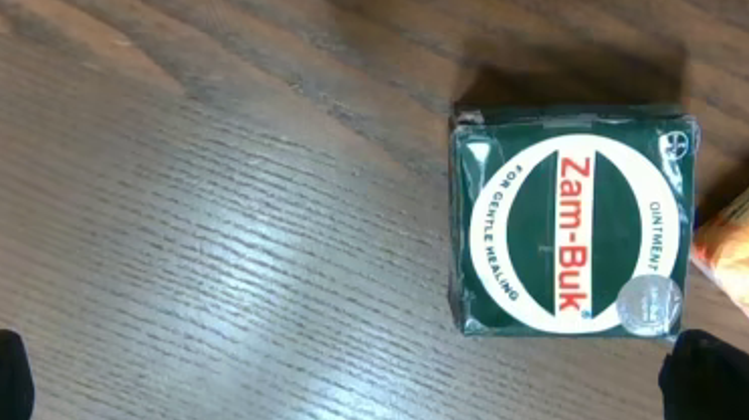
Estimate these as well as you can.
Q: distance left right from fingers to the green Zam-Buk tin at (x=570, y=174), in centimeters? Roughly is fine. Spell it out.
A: right six centimetres
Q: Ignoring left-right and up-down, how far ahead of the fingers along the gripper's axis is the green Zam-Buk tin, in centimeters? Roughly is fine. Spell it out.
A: eight centimetres
